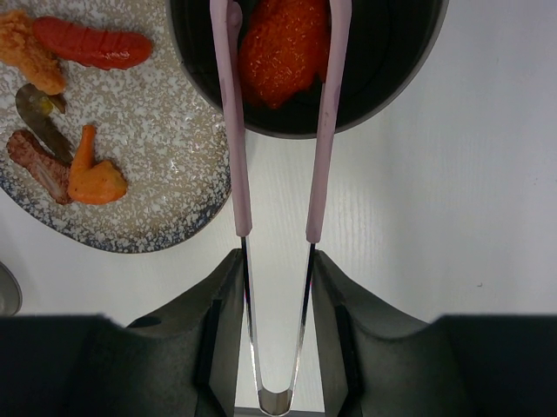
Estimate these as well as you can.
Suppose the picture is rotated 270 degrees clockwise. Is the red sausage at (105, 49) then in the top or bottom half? Bottom
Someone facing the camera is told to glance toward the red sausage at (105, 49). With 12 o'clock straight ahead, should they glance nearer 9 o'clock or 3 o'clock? 3 o'clock
